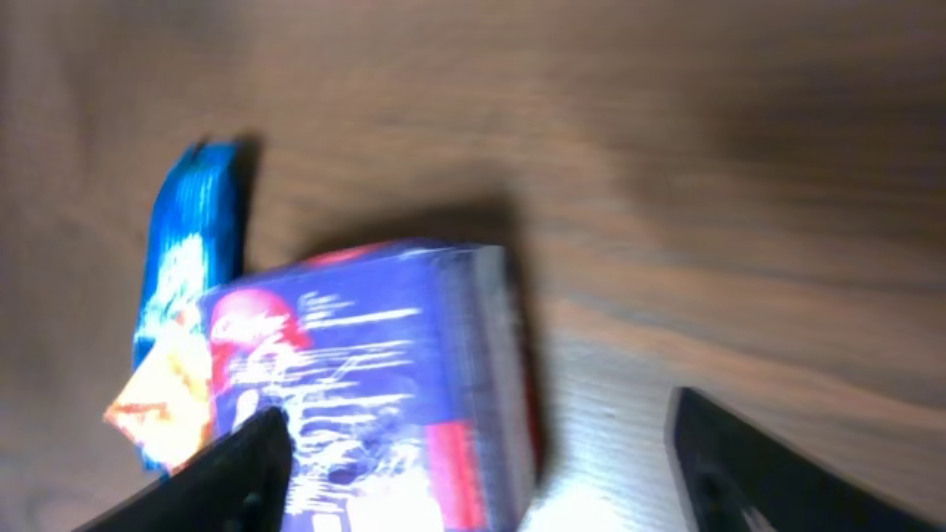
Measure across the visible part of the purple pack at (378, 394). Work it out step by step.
Actual size ≈ 13.1 cm
Opposite edges: (216, 414), (522, 377)
Size in pixels = √((522 − 216)² + (414 − 377)²) = 308 px
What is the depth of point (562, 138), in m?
0.203
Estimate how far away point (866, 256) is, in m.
0.162
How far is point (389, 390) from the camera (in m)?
0.169
